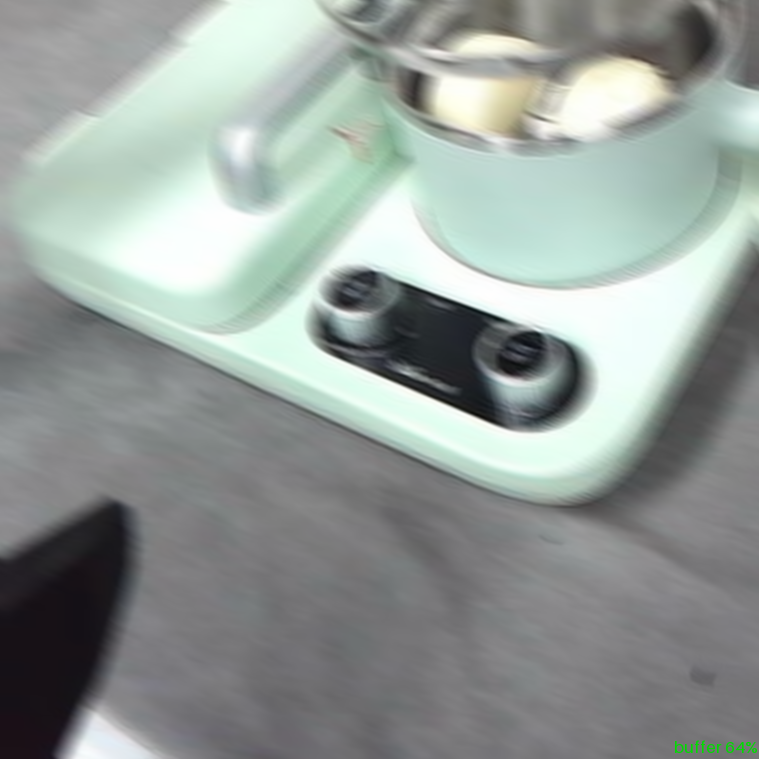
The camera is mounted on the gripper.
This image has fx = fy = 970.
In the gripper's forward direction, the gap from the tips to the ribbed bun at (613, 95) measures 31.4 centimetres.
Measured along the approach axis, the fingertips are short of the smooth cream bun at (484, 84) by 33.8 centimetres.
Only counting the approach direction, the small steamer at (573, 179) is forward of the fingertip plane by 27.9 centimetres.
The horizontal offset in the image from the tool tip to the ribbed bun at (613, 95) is 6.6 centimetres to the right.
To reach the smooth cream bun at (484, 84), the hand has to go right.
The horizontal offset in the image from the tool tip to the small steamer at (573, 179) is 4.5 centimetres to the right.
